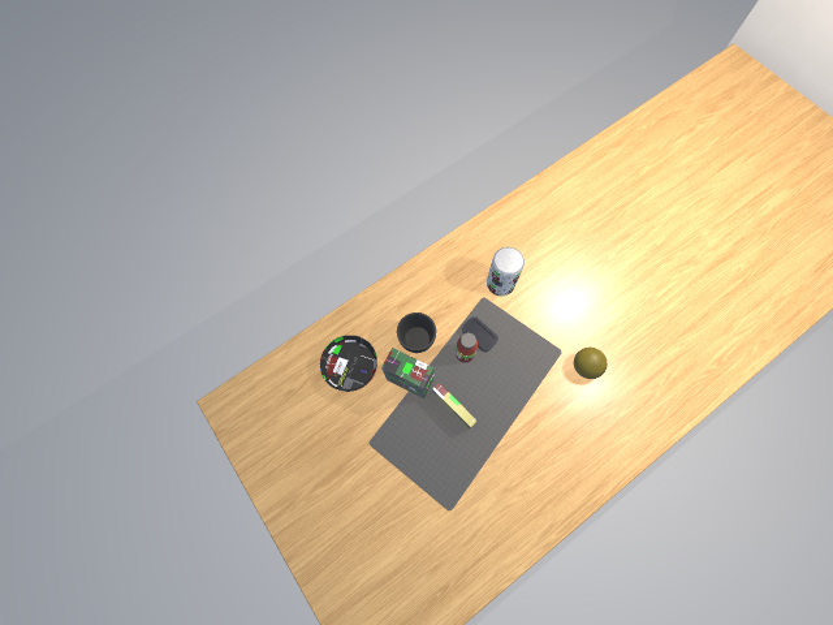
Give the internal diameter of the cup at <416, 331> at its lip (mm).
76
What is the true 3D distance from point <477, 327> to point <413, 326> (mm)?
142
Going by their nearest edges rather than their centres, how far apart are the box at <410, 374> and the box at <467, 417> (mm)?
9
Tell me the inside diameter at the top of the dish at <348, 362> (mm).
122
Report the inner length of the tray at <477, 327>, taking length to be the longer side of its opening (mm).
64
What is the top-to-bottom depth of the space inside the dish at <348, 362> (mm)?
23
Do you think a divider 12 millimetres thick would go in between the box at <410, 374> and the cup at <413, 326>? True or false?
true
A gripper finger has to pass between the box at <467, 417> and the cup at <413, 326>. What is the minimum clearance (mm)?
74
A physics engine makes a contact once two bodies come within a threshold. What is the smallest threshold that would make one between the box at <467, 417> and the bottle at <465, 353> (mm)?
73
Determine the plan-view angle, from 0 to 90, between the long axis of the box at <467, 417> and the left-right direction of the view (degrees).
45
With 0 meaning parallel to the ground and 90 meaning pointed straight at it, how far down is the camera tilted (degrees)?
70
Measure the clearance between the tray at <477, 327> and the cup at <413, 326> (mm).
64
